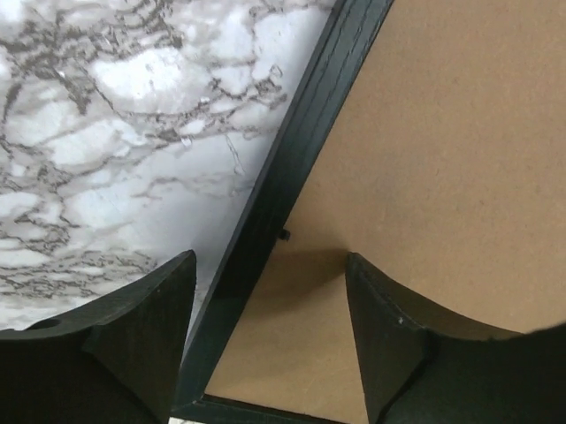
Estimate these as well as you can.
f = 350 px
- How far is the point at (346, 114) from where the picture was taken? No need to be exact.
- 0.13 m
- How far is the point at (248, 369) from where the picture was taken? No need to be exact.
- 0.17 m
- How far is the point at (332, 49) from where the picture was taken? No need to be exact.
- 0.12 m
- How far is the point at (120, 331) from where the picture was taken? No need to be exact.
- 0.08 m
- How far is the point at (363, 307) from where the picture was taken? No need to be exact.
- 0.11 m
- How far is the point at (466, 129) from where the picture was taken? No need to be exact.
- 0.14 m
